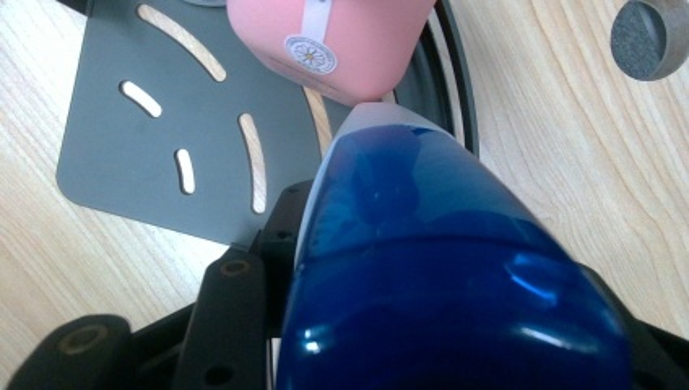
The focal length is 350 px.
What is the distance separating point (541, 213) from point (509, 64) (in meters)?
0.091

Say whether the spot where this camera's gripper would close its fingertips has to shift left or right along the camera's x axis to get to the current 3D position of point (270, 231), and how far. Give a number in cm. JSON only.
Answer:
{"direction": "left", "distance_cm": 2.9}

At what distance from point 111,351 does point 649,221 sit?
0.917ft

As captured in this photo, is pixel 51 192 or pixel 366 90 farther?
pixel 51 192

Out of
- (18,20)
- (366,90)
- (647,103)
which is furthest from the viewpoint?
(647,103)

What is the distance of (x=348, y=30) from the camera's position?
0.324ft

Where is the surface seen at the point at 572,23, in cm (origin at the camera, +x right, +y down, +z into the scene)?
(13.0, -9.7, 19.9)

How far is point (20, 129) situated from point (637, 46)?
1.150 feet

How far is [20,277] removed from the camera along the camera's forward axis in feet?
0.668

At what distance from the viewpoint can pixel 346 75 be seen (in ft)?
0.386

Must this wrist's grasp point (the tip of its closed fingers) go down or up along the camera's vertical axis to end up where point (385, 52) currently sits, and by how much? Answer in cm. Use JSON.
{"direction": "up", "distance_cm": 5.1}

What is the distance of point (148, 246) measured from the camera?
205 mm

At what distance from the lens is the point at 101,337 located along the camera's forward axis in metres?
0.063

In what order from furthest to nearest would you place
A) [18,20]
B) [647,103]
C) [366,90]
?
1. [647,103]
2. [18,20]
3. [366,90]

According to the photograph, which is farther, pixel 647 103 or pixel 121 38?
pixel 647 103

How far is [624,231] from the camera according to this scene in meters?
0.219

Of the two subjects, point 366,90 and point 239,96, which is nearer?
point 366,90

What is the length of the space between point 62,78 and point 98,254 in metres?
0.099

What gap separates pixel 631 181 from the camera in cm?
21.4

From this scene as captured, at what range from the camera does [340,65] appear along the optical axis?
4.43 inches

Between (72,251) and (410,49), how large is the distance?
215 mm

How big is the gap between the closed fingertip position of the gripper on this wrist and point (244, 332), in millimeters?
58

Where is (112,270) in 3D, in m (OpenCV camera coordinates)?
(-0.136, 0.045, 0.206)

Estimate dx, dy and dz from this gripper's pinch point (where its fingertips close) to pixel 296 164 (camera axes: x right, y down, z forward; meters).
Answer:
(-0.036, -0.023, 0.089)

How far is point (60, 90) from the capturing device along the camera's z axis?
0.190 m

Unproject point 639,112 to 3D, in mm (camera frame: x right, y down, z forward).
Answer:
(175, -48, 208)

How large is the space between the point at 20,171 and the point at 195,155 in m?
0.097
